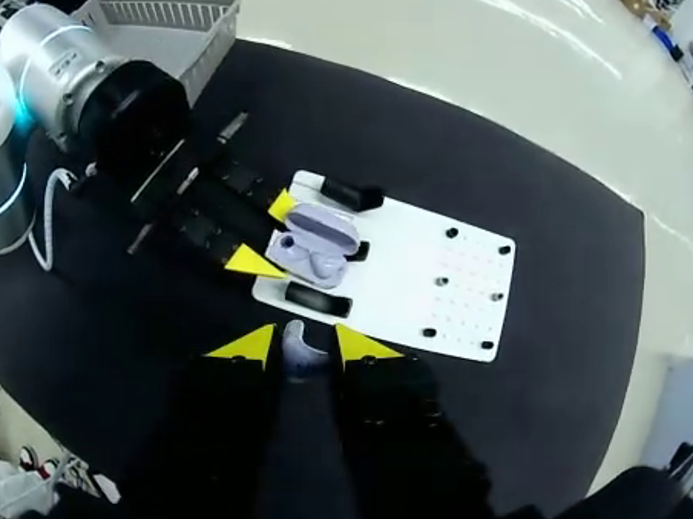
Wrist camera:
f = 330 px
distance camera to the surface at (560, 308) (m): 0.39
the surface at (86, 91) distance from lens (m): 0.13
the surface at (86, 91) ↔ the surface at (275, 156) distance (m): 0.25
